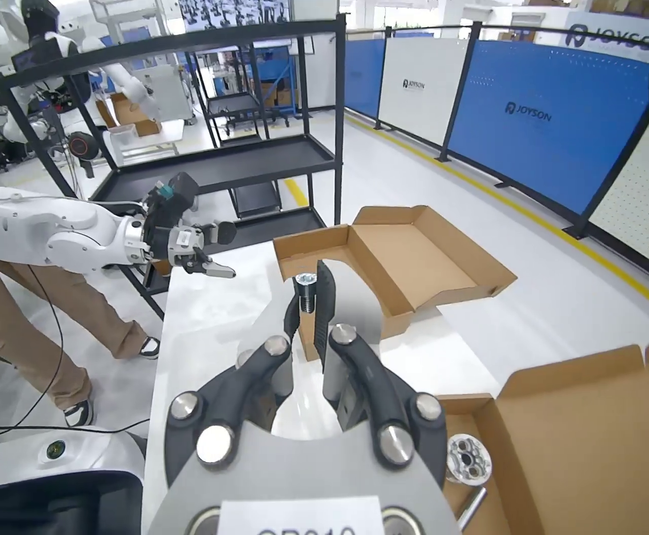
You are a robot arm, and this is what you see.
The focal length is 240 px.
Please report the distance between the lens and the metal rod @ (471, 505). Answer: 28.7 cm
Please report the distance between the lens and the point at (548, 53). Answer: 129.7 cm
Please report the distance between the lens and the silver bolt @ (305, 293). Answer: 11.9 cm
